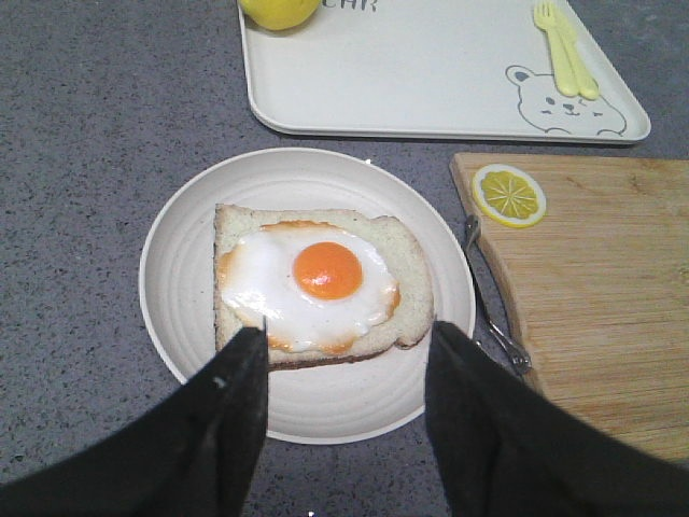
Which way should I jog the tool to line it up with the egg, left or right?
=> Left.
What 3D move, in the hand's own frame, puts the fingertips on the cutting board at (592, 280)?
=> Right 6.9 inches, down 3.4 inches, forward 9.4 inches.
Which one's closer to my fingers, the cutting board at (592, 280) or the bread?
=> The bread.
